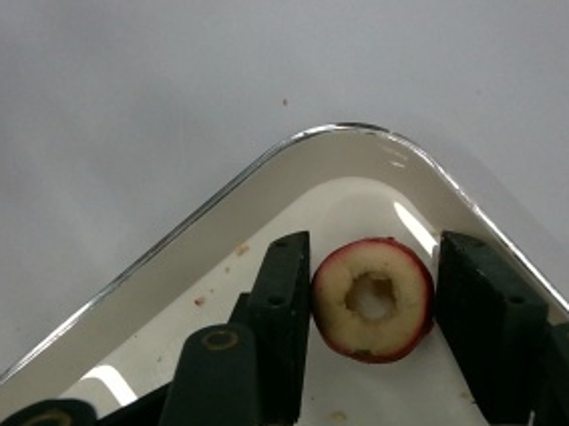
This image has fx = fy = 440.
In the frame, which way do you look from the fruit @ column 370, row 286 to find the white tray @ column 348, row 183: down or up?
up
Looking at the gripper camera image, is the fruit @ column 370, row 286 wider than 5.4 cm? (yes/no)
no
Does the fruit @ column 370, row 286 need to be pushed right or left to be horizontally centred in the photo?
left
